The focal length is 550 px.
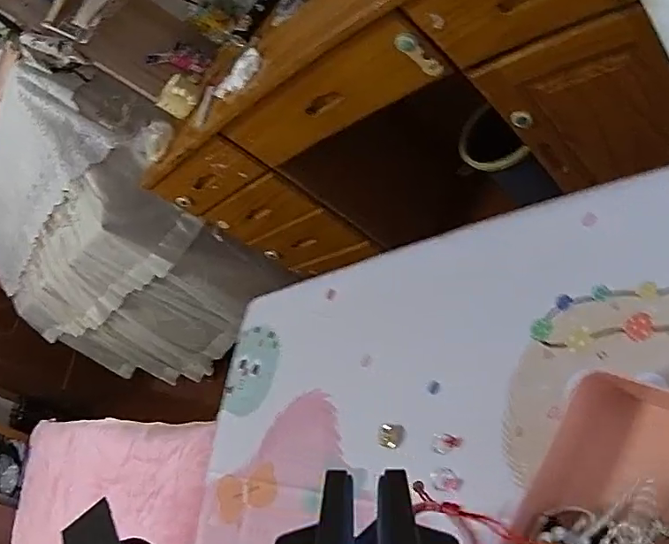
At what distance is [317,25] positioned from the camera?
2.861 feet

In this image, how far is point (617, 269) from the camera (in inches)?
13.55

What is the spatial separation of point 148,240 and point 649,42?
1.262 metres

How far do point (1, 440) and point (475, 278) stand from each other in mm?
3193

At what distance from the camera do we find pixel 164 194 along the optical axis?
4.316 ft

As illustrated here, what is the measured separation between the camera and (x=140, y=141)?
1274 mm

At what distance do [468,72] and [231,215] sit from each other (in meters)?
0.747

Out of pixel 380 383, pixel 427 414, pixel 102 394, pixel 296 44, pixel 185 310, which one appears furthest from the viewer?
pixel 102 394

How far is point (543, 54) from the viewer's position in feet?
2.395

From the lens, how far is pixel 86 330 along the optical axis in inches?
81.08

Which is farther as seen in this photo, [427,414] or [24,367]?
[24,367]

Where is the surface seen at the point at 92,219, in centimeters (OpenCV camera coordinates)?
(-67.4, -16.0, 140.3)

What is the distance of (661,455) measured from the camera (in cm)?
26.0

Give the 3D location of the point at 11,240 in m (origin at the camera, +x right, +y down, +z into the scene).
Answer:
(-1.297, -0.167, 1.906)

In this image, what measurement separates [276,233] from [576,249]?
107.3 centimetres

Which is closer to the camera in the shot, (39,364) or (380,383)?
(380,383)

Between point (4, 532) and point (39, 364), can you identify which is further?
point (39, 364)

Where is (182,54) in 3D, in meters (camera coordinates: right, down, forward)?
(-0.419, -0.608, 1.371)

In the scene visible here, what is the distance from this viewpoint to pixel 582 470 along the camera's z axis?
11.16 inches

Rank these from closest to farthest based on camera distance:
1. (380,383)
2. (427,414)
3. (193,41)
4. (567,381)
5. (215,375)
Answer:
(567,381)
(427,414)
(380,383)
(193,41)
(215,375)

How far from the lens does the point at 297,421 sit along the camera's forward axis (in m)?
0.530

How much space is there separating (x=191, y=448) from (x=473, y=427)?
693mm

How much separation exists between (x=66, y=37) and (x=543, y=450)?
1374 mm
